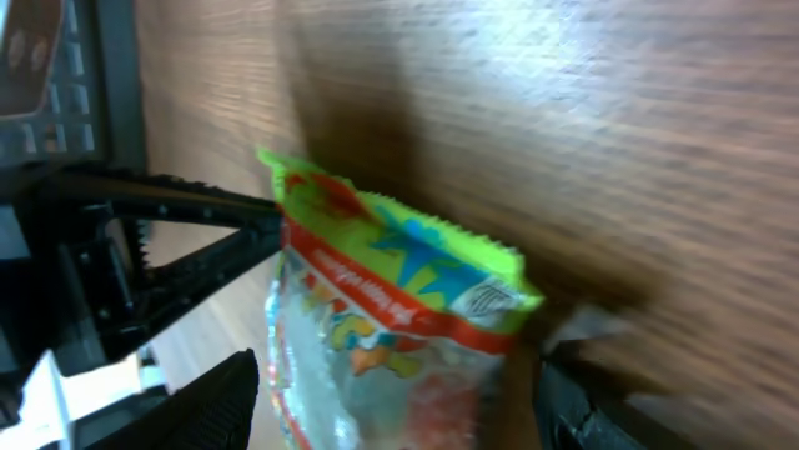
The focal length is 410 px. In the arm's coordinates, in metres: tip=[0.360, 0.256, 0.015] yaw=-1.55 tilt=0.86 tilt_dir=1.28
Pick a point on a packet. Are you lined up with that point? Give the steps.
Packet: at (401, 301)
Where the gripper would land, going straight down: (416, 362)
Offset right in the picture ≈ -0.008 m
Offset up in the picture ≈ 0.012 m
Picture right, in the arm's axes = (cos(yaw), sin(yaw)) = (cos(-1.55), sin(-1.55)) = (0.021, -1.000)
Picture up, in the arm's axes = (-sin(yaw), cos(yaw)) = (1.000, 0.021)
Move = offset right * picture right + offset up * picture up = -0.008 * (0.021, -1.000) + 0.012 * (1.000, 0.021) = (0.012, 0.008) m
Goal = tip + move = (0.360, 0.256) + (0.012, 0.008) = (0.372, 0.264) m
Length of the move = sqrt(0.012^2 + 0.008^2) = 0.014 m
Lined up (within 0.02 m)? 0.014 < 0.02, so yes
